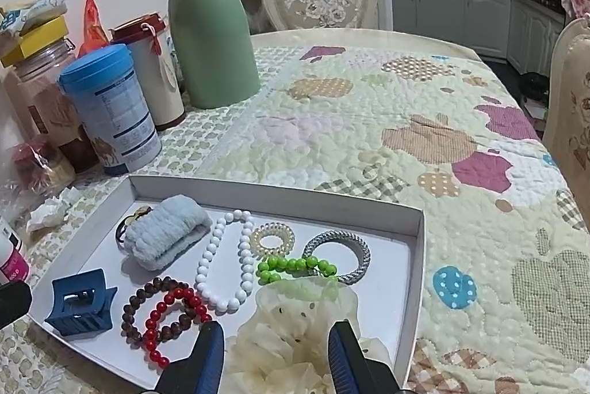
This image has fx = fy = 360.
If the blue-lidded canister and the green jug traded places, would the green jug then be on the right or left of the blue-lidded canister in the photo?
left

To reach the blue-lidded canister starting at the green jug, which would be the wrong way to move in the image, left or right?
right

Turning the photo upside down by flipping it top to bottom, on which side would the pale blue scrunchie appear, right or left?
left

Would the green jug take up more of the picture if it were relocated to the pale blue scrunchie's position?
yes

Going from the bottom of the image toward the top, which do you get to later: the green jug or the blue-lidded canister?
the green jug

